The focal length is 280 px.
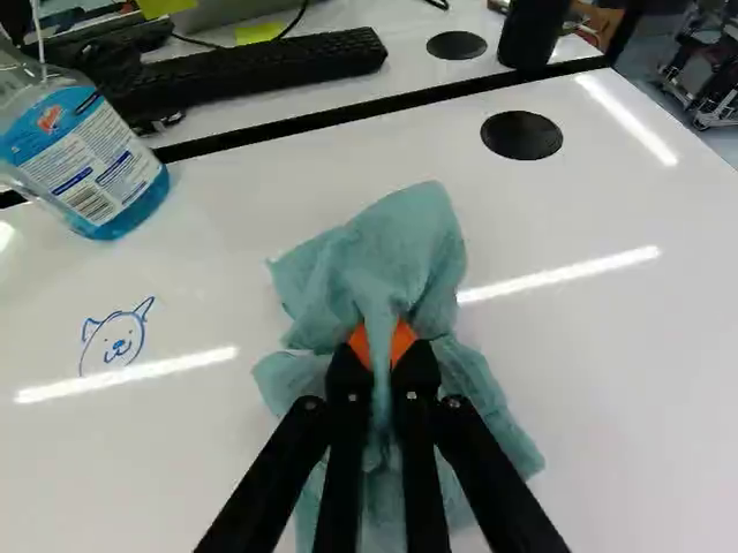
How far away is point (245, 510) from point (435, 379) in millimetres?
84

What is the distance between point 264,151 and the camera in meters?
0.33

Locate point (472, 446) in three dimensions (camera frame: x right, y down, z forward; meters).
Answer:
(0.035, 0.061, 0.104)

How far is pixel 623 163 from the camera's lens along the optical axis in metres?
0.28

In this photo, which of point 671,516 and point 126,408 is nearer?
point 671,516

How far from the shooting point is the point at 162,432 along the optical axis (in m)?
0.19

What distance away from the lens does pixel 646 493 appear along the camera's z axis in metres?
0.16

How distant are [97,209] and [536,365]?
0.40 meters

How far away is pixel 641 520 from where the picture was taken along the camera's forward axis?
0.498 ft

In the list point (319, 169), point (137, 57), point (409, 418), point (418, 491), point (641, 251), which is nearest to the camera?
point (418, 491)

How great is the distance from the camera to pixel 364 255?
0.16 m

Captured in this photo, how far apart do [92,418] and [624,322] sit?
40.9 cm

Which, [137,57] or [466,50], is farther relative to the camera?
[137,57]

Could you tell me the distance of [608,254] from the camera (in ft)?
0.77

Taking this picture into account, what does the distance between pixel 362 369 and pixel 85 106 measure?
32.0 cm

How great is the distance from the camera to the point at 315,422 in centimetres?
11.8

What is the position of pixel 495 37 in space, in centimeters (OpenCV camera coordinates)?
(17.8, -38.5, 41.5)
